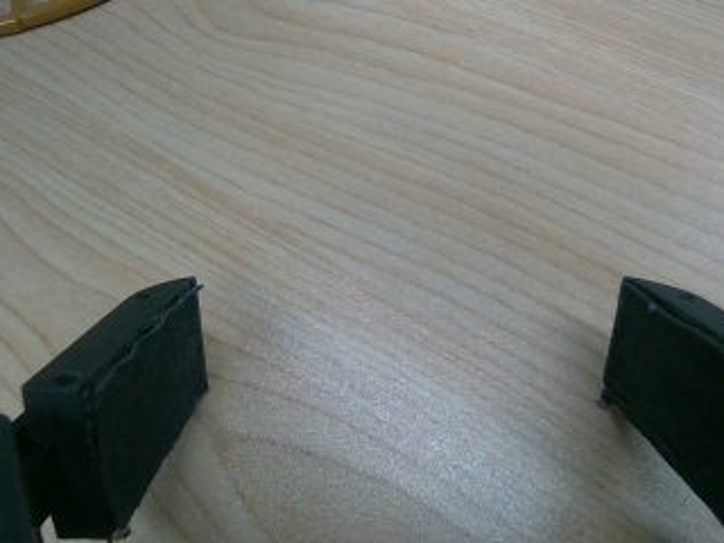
3D dist the spot at pixel (x=446, y=141) to the spot at pixel (x=139, y=170): 81 mm
the spot at pixel (x=446, y=141) depth from viewpoint: 131 mm
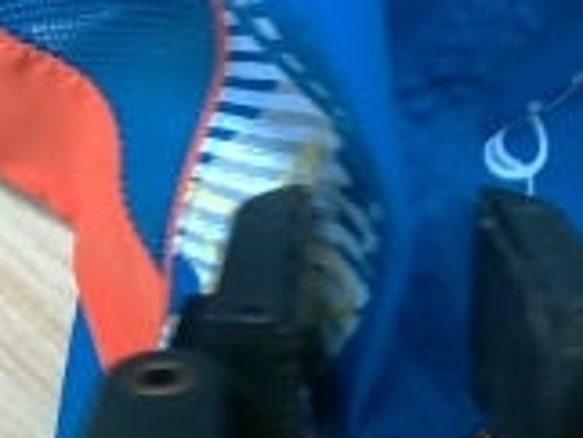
3D dist the spot at pixel (x=479, y=244) to the blue cap located at (x=501, y=1): 28 mm
the spot at pixel (x=182, y=421) depth from viewpoint: 63 mm
